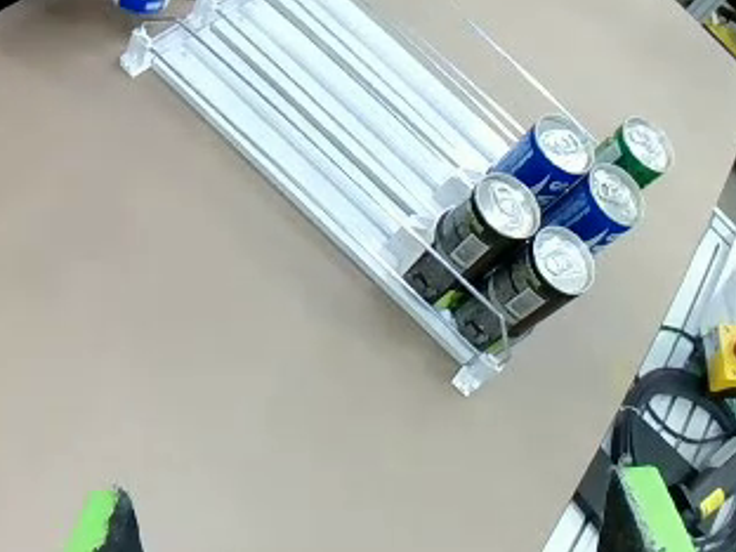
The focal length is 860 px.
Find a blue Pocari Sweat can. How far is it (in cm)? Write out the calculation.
Location: (548, 161)
Edge pixels: (524, 136), (574, 186)
Apparent size = sqrt((574 - 524)^2 + (186 - 136)^2) = 71 px
True size: about 5.1 cm
Depth = focal length * true size / apparent size = 860 * 5.1 / 71 = 61.8 cm
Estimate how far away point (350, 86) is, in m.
0.733
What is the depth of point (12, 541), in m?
0.476
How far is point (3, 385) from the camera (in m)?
0.516
